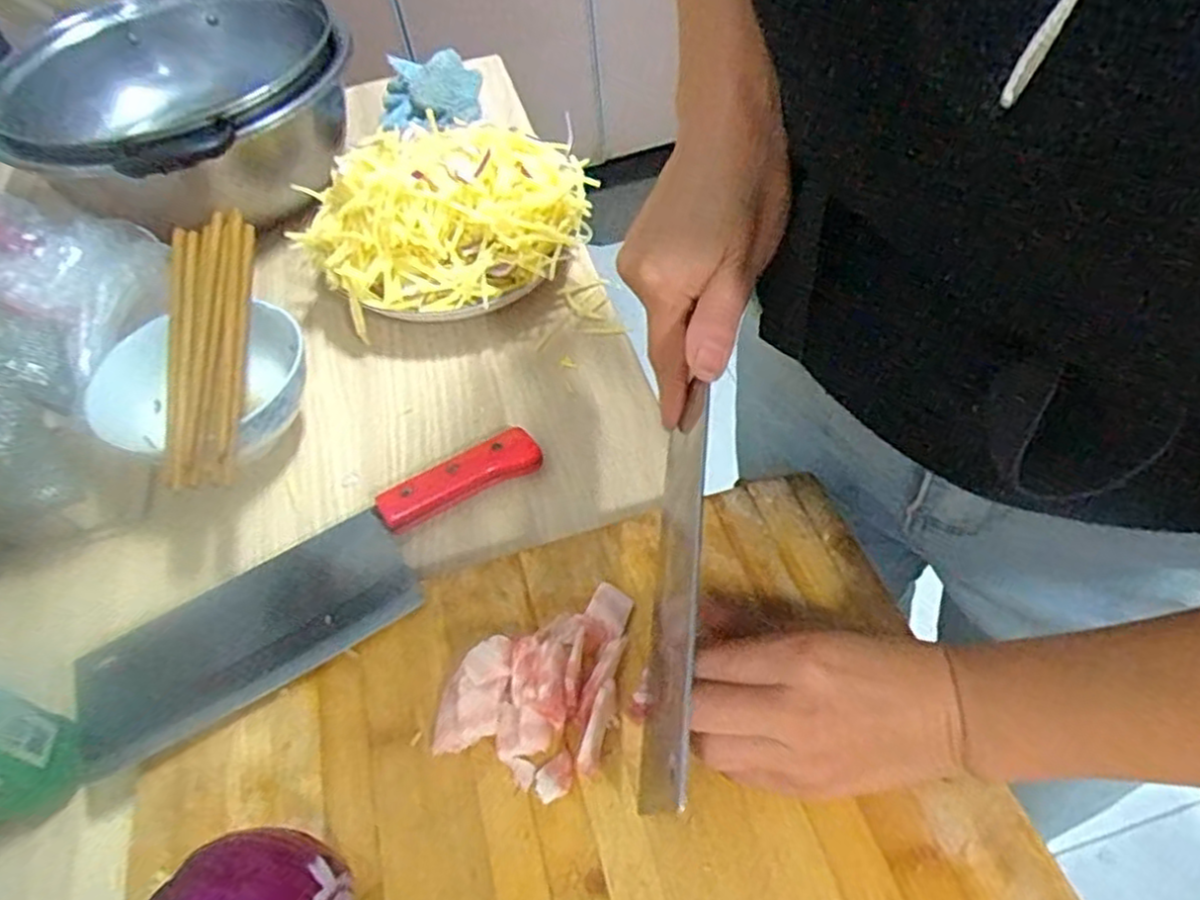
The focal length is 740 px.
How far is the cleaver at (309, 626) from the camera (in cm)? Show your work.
Edge pixels: (76, 721), (540, 463)
Actual size ~ 28.5 cm
Apparent size = sqrt((540 - 76)**2 + (721 - 463)**2) = 531 px
Distance = focal length * actual size / apparent size = 740 * 28.5 / 531 = 39.7 cm
